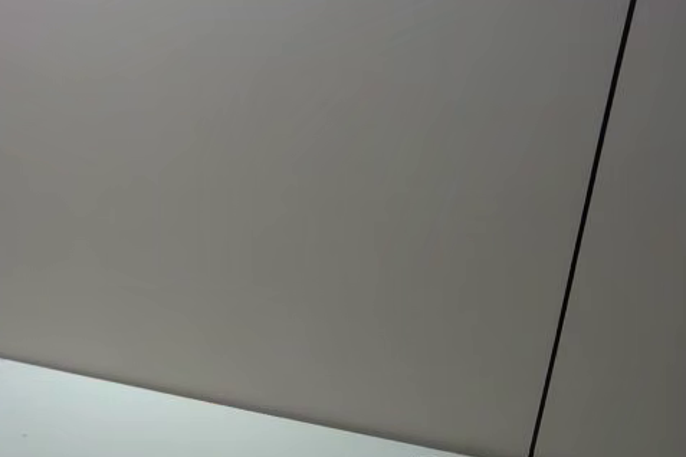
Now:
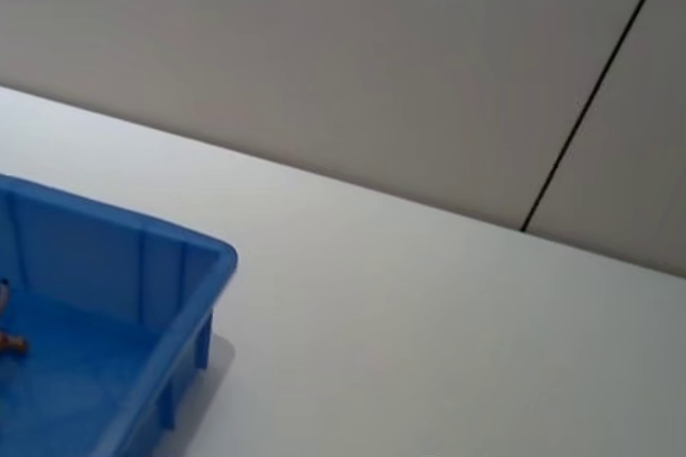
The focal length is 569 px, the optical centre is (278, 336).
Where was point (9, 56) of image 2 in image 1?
[102, 356]
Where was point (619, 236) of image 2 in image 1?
out of view
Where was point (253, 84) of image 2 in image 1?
[281, 363]
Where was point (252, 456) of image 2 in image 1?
out of view
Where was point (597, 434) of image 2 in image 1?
out of view
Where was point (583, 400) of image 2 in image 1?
out of view
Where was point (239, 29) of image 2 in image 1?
[266, 327]
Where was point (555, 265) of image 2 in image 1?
out of view
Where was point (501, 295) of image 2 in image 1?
out of view
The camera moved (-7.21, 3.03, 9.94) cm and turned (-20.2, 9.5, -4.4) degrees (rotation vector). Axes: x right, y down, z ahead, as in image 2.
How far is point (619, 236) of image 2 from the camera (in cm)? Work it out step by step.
Same point in image 1: out of view, so can't triangulate
Depth ≈ 50.0 cm
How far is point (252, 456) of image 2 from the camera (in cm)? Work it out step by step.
Same point in image 1: out of view, so can't triangulate
Depth ≈ 28.5 cm
